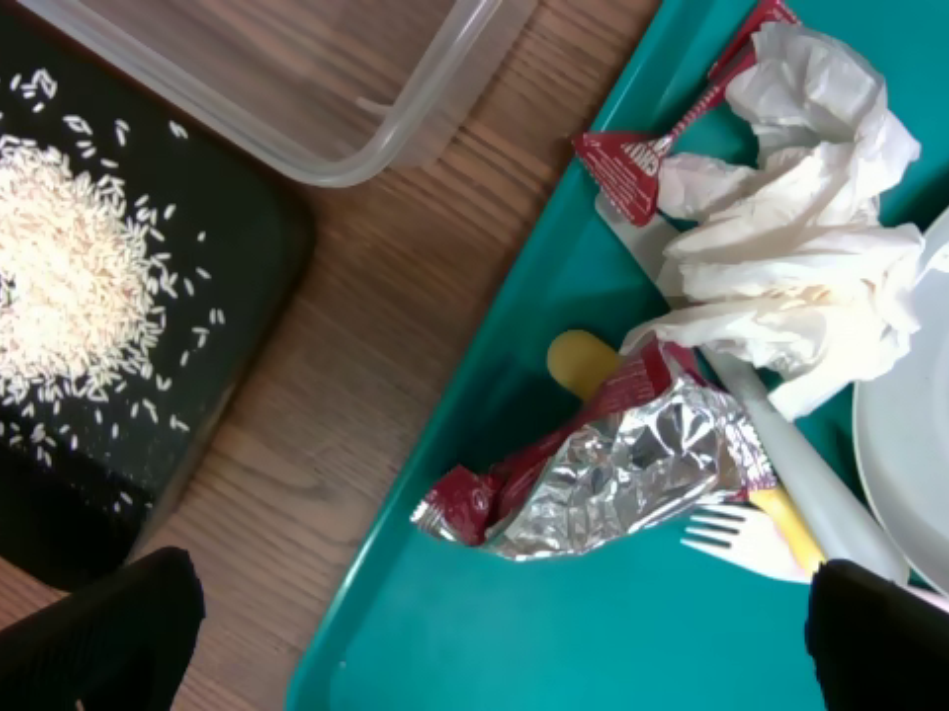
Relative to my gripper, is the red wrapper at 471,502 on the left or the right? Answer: Left
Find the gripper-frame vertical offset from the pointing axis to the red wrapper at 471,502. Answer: 73 mm down
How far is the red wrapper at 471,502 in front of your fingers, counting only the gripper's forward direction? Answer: About 109 mm
